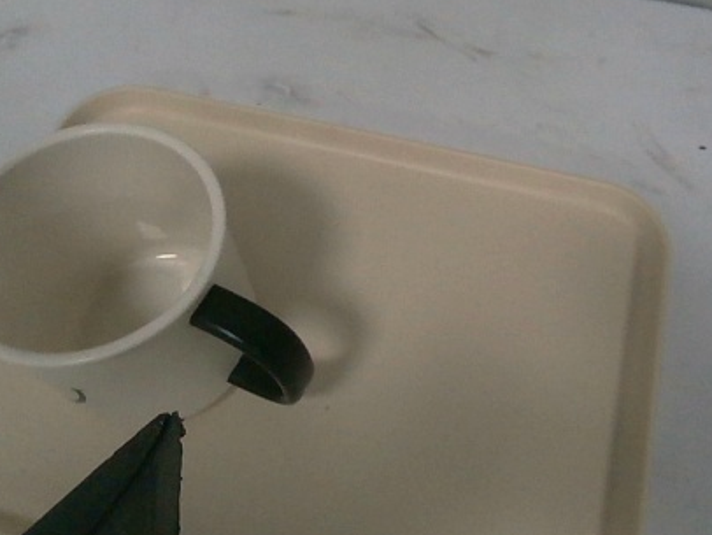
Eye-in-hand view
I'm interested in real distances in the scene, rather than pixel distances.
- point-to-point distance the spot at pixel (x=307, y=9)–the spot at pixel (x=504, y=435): 28cm
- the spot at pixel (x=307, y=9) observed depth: 42cm
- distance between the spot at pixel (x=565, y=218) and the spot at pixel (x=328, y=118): 13cm
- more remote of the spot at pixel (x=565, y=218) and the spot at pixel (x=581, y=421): the spot at pixel (x=565, y=218)
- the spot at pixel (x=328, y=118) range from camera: 37cm
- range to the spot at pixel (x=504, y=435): 28cm
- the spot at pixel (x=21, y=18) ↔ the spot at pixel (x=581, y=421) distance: 39cm
